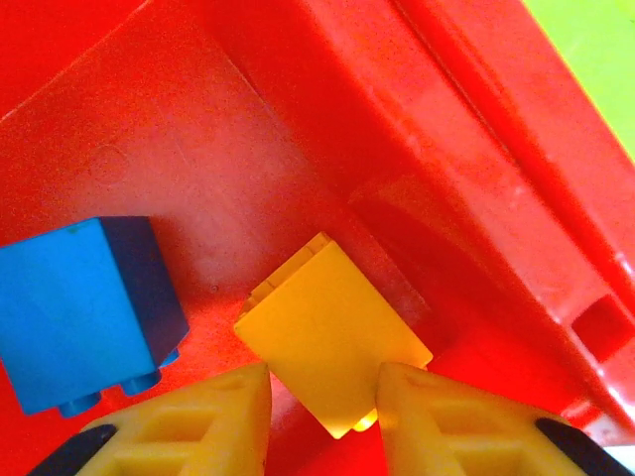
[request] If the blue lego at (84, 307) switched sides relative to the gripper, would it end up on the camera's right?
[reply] yes
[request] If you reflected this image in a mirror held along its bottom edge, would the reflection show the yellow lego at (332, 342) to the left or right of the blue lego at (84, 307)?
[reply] right
